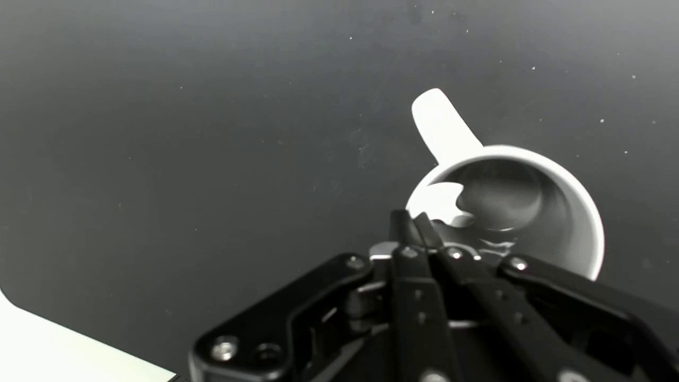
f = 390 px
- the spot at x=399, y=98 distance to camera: 30.8 cm.
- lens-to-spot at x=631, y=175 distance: 26.0 cm.
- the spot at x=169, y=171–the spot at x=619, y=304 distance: 40.8 cm.
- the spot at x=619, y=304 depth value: 10.1 cm.
